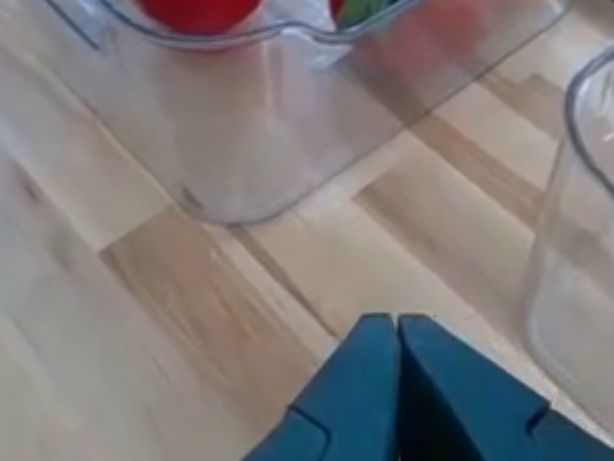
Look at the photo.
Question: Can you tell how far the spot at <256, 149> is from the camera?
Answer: I'd say 27.0 centimetres.

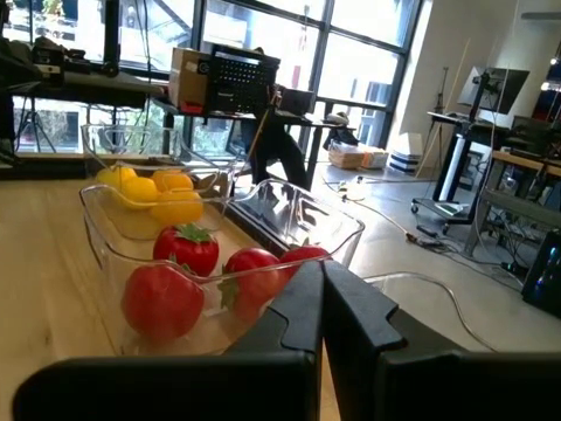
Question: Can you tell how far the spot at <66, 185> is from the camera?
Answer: I'd say 65.1 centimetres.

